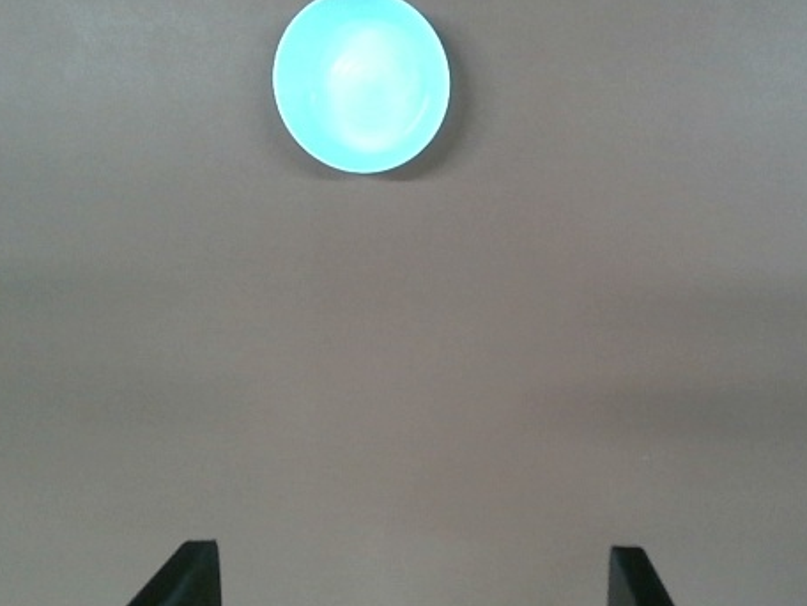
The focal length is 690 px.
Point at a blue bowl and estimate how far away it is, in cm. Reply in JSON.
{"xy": [361, 73], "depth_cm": 48.6}
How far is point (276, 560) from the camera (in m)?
0.600
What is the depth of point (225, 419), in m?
0.567
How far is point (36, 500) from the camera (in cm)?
58.7
